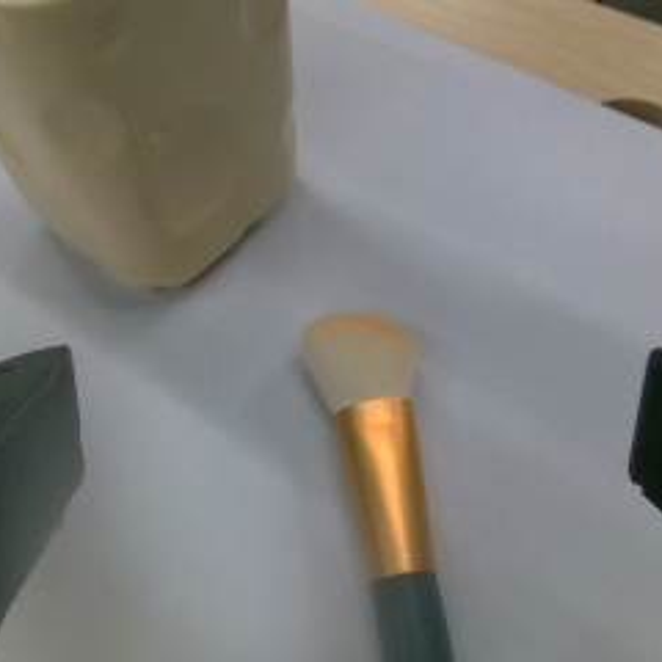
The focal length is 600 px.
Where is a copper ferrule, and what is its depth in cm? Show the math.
Pixel: (379, 428)
Opposite edges: (371, 400), (405, 571)
Size in pixels = √((405 - 371)² + (571 - 400)²) = 174 px
Real size ≈ 4.5 cm
Distance = focal length · real size / size in pixels = 600 · 4.5 / 174 = 15.5 cm
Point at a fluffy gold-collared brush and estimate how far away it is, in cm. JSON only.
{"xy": [362, 351], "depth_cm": 17.2}
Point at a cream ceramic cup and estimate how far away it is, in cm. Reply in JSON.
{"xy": [122, 92], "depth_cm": 13.5}
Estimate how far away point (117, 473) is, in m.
0.177
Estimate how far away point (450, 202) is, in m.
0.223
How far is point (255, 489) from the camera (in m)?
0.173
